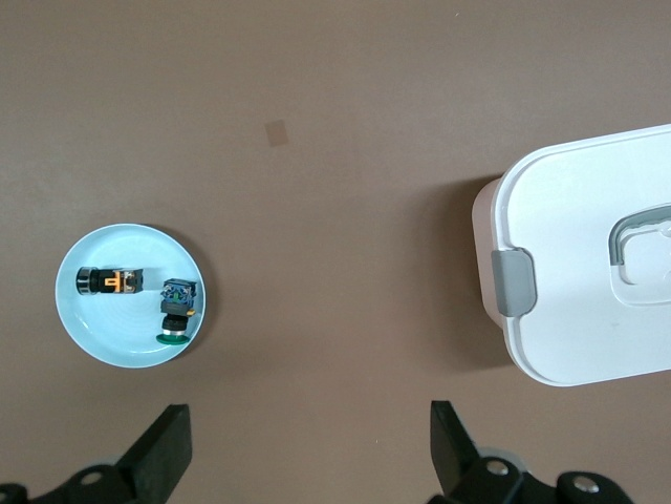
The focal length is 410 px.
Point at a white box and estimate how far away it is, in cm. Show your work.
Location: (587, 273)
Edge pixels: (568, 142), (595, 382)
Apparent size = √((595 - 568)² + (382 - 142)²) = 242 px
Actual size ≈ 23.5 cm
Depth = focal length · actual size / apparent size = 410 · 23.5 / 242 = 39.8 cm
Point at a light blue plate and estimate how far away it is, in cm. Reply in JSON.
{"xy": [123, 338], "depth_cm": 53.2}
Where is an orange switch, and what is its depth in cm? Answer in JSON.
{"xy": [110, 281], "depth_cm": 48.0}
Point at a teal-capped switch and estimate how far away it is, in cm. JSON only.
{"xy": [176, 306], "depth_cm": 49.7}
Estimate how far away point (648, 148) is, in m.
0.37
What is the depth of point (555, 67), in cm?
50.6
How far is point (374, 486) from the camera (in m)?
0.57
